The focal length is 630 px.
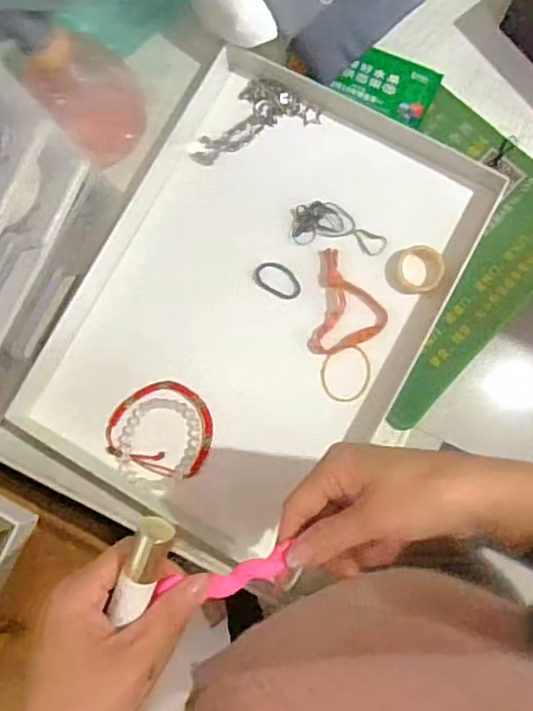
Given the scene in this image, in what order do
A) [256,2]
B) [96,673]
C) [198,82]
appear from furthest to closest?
1. [198,82]
2. [256,2]
3. [96,673]

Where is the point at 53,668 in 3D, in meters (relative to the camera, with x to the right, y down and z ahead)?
(-0.098, 0.144, 0.299)

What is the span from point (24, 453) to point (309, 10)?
0.412 meters

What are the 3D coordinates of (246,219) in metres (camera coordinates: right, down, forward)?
(-0.016, -0.114, 0.517)

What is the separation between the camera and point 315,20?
47.2 centimetres

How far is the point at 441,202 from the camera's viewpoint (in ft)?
1.622

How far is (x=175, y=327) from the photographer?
53.1cm

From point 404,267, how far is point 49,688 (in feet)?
1.179

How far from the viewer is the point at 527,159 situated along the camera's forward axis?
49.5 centimetres

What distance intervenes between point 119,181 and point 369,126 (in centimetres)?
21.1

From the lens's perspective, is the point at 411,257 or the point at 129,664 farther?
the point at 411,257

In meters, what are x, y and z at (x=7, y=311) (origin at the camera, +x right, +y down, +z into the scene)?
(-0.184, -0.032, 0.444)

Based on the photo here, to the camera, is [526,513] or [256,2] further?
[256,2]

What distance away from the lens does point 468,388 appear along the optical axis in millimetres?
1341

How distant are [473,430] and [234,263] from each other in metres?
0.966

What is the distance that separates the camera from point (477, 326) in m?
0.488

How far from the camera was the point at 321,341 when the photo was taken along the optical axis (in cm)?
49.1

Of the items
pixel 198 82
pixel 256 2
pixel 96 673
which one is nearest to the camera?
pixel 96 673

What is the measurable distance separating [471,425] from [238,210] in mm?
978

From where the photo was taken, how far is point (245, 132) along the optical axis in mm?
510

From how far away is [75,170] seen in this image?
0.444 meters

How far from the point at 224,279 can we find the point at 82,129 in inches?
6.91
